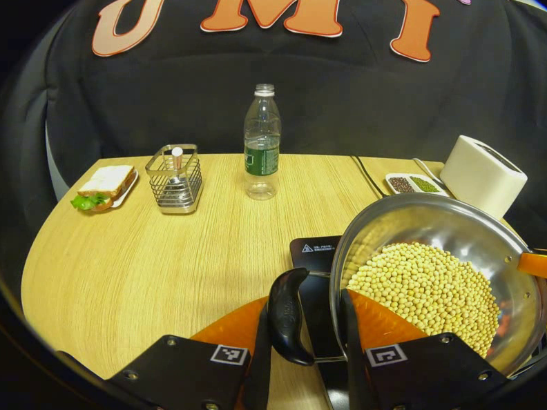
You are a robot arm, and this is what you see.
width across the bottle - 6.2 cm.
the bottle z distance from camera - 34.3 cm.
